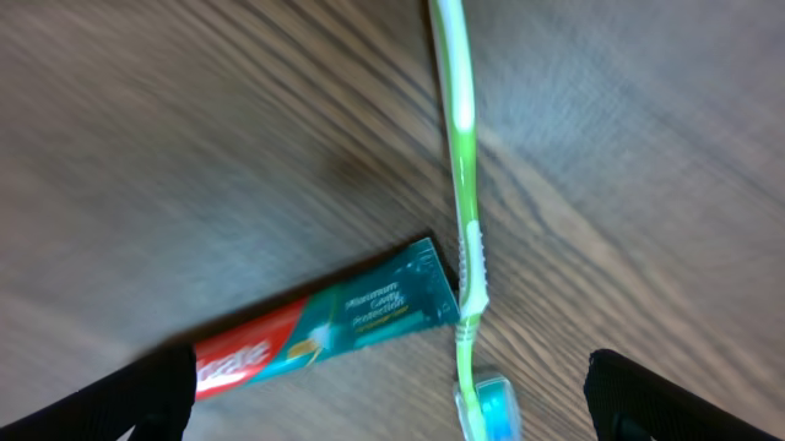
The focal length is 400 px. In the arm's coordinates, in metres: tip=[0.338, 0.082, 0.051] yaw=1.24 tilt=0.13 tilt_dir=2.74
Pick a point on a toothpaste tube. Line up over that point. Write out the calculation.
Toothpaste tube: at (394, 300)
Where the gripper would land: (390, 268)
Offset right in the image ≈ 0.001 m
Offset up in the image ≈ -0.011 m
Image right, in the arm's axes = (cos(yaw), sin(yaw)) = (cos(1.24), sin(1.24)) = (0.325, 0.946)
Image up, in the arm's axes = (-sin(yaw), cos(yaw)) = (-0.946, 0.325)
Move = offset right × image right + offset up × image up = 0.001 × (0.325, 0.946) + (-0.011) × (-0.946, 0.325) = (0.011, -0.003) m
Target = tip + move = (0.338, 0.082) + (0.011, -0.003) = (0.349, 0.079) m
Distance to move = √(0.011² + (-0.003)²) = 0.011 m
Lined up before moving (within 0.02 m)? 0.011 < 0.02, so yes
